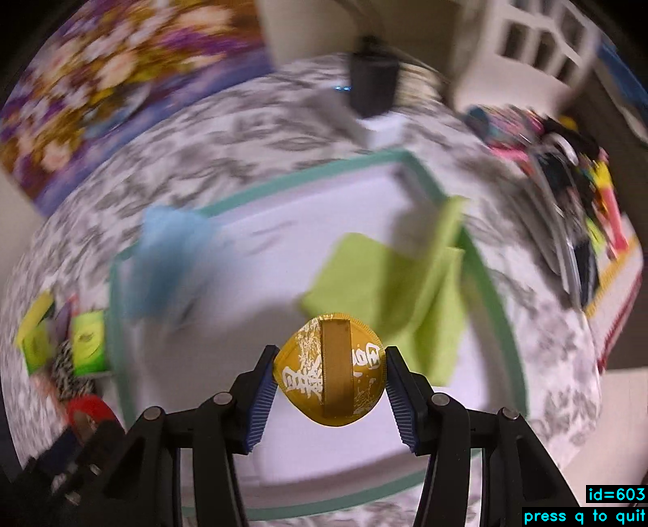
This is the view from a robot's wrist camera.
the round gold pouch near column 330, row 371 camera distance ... 10.1 centimeters
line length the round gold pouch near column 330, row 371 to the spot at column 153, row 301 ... 13.0 centimeters
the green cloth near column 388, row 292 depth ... 16.9 centimeters
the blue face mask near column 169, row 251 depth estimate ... 15.0 centimeters
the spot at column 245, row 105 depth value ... 26.1 centimeters
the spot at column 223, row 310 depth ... 17.5 centimeters
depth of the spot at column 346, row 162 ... 17.9 centimeters
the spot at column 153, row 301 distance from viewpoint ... 14.0 centimeters
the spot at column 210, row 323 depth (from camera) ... 17.2 centimeters
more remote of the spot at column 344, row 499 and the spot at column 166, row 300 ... the spot at column 166, row 300
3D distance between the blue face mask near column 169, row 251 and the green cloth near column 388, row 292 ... 15.8 centimeters
